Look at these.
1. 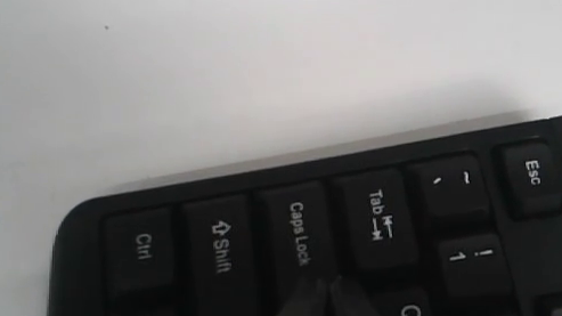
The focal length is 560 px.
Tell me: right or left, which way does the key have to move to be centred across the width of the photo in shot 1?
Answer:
left
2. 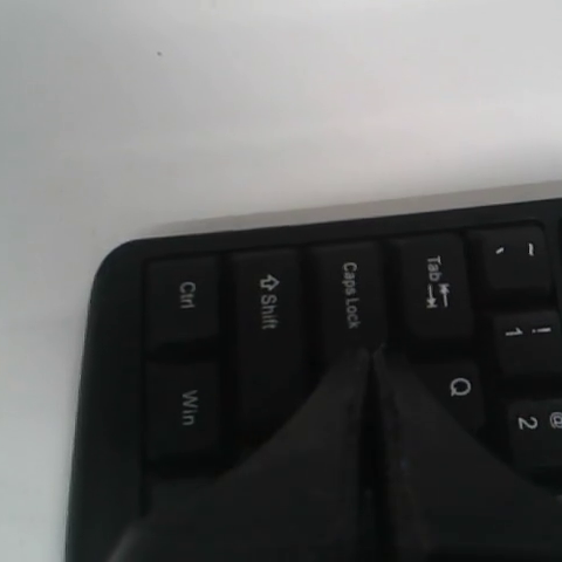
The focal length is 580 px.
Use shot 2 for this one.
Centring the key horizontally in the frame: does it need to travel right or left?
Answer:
right
